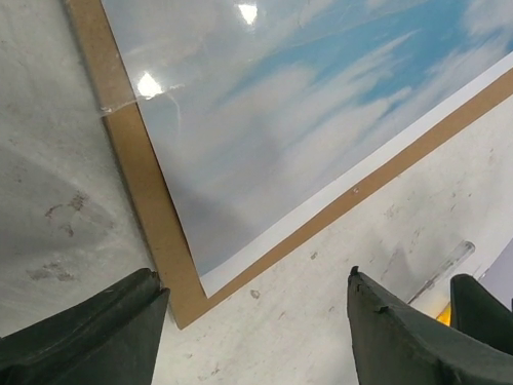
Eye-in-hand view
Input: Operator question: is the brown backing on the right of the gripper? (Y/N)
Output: N
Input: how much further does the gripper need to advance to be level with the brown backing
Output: 22 millimeters
